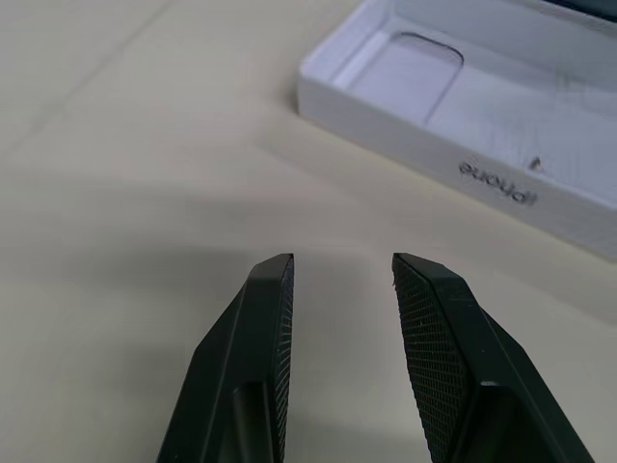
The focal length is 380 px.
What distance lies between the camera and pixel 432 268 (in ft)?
0.276

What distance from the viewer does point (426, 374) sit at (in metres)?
0.075

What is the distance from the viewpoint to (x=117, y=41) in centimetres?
20.2

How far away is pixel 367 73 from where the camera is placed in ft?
0.619

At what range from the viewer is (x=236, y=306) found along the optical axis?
7.4 cm

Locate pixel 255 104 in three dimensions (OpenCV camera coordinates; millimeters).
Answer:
(-25, -60, 178)

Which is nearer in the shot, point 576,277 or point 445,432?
point 445,432

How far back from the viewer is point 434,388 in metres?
0.071

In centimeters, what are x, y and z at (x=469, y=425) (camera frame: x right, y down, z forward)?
(2.7, 3.2, 6.1)

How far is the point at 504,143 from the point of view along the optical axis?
0.166 meters

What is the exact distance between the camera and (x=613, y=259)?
13.7 cm

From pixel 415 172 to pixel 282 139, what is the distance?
5.9 cm

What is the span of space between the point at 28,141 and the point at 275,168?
11.1 centimetres

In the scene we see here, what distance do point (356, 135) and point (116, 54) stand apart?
0.447 ft

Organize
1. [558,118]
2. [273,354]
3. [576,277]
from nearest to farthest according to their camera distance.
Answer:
[273,354]
[576,277]
[558,118]

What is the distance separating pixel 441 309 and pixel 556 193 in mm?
102

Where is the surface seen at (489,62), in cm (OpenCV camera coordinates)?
(9.5, -8.9, 19.5)

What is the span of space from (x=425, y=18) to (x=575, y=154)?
108 millimetres

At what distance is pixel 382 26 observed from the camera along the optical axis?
0.207m

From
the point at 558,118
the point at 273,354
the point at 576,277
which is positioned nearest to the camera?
the point at 273,354

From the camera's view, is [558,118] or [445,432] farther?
[558,118]
